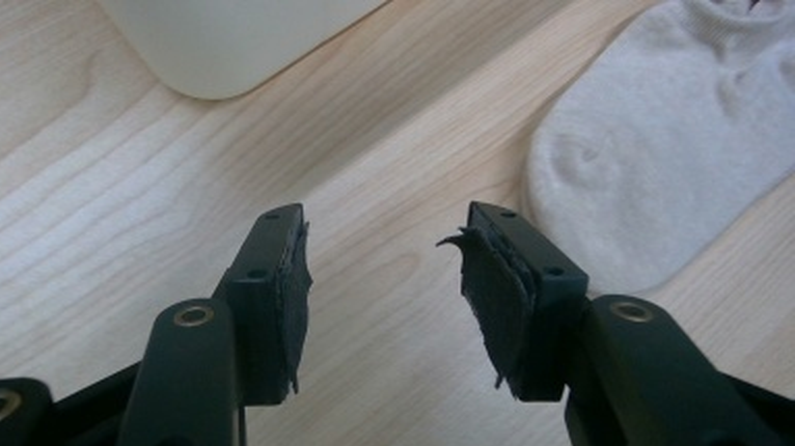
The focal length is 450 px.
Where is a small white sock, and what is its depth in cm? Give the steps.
Position in the image: (665, 137)
Opposite edges: (608, 48), (746, 206)
Span in the image = √((746 - 608)² + (206 - 48)²) = 210 px
Physical span ≈ 8.4 cm
Depth = focal length × physical span / span in the image = 450 × 8.4 / 210 = 18.0 cm
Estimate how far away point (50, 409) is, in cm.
6.0
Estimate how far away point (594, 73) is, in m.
0.18
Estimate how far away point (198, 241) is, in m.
0.15
